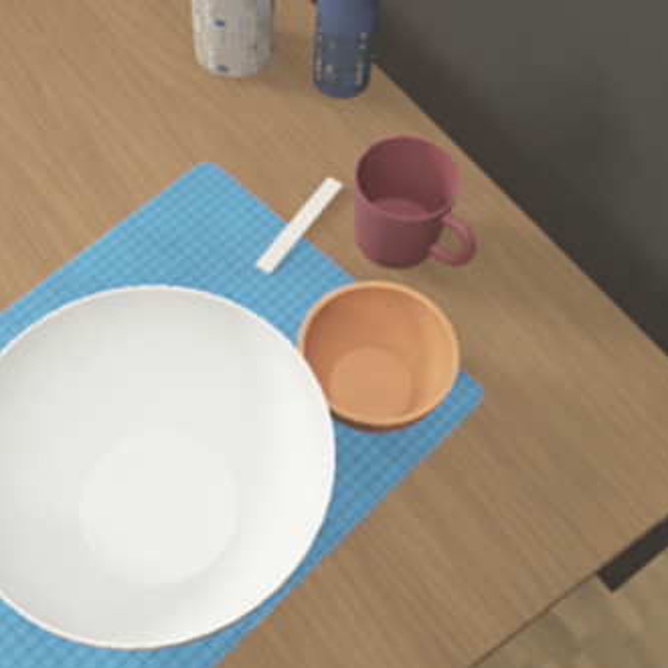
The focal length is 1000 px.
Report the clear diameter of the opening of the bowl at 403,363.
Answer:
107mm
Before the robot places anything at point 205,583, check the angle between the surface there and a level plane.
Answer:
42°
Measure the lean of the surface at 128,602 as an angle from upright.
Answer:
46°
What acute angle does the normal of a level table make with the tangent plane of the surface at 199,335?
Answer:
24°
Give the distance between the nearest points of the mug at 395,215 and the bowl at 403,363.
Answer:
47mm
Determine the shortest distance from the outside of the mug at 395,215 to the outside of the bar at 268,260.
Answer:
28mm
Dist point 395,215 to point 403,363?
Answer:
139mm
